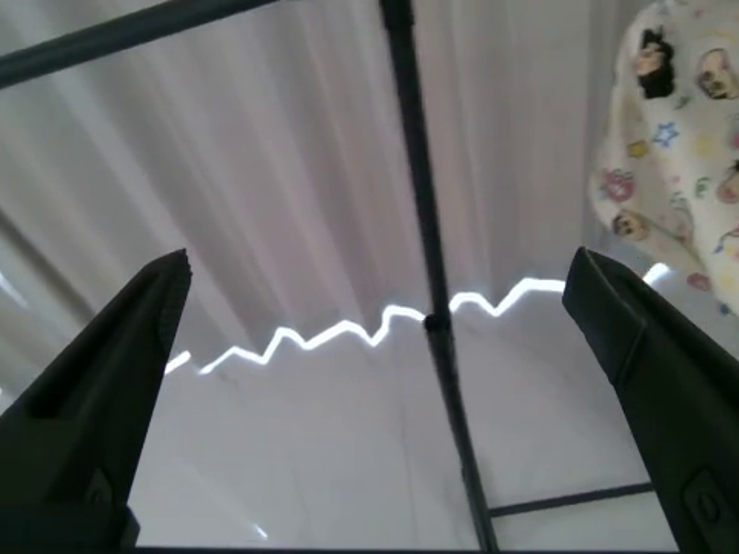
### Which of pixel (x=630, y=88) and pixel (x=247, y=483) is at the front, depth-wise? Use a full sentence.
When pixel (x=630, y=88) and pixel (x=247, y=483) are compared by distance to the camera, the closer is pixel (x=630, y=88).

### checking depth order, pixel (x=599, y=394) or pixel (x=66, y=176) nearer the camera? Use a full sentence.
Looking at pixel (x=599, y=394) and pixel (x=66, y=176), the camera sits closer to pixel (x=66, y=176).

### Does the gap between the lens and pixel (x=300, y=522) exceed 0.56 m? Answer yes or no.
yes

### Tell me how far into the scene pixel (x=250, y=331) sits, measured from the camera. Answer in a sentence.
The distance between the camera and pixel (x=250, y=331) comes out to 1.41 m.

